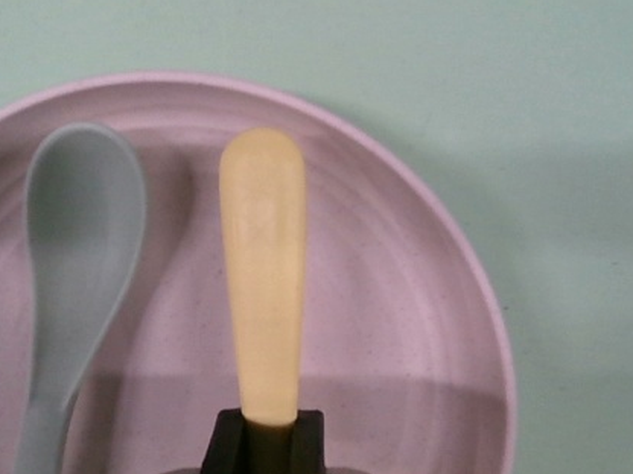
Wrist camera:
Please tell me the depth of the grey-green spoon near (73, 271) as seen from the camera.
16.5 cm
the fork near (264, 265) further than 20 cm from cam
no
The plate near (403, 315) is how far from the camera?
18.6 cm
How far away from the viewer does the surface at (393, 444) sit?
19.1 cm
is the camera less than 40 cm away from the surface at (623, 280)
yes
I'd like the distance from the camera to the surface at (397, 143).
18.2 cm
